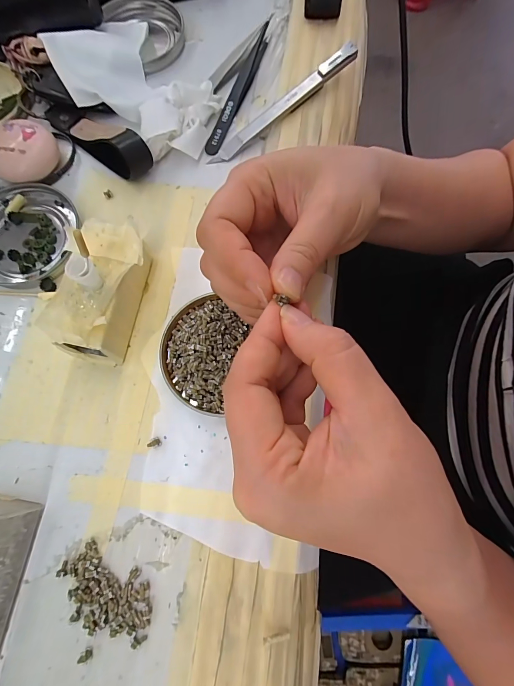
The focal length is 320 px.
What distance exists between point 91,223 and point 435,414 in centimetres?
31.7

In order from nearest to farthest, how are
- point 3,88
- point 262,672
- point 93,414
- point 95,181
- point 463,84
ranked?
point 262,672 < point 93,414 < point 95,181 < point 3,88 < point 463,84

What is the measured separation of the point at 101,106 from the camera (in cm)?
25.8

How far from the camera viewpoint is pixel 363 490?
10.4cm

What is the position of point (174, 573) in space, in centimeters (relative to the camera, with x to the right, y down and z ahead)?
(-4.6, 12.9, 17.2)

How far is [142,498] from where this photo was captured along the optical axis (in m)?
0.183

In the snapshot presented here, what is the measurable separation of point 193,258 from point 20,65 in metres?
0.206

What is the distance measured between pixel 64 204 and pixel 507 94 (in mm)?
2112

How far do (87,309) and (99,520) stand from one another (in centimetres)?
12.2

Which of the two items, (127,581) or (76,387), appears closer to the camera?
(127,581)

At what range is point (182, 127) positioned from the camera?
0.247 meters

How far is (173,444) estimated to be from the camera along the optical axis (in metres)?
0.193

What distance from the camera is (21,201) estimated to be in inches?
9.47

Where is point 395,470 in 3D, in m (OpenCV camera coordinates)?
(0.047, 0.044, 0.108)

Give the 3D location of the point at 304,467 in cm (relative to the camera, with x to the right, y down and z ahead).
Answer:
(1.6, 4.3, 10.7)

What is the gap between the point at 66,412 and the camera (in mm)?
199

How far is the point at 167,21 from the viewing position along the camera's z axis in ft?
1.001

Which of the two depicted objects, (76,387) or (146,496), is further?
(76,387)

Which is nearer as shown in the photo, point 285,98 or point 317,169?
point 317,169

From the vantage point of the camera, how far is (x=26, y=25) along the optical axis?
29.0 cm

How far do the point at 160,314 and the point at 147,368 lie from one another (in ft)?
0.124

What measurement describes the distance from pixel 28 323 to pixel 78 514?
12.9 centimetres

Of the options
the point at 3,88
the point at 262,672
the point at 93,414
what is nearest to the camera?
the point at 262,672
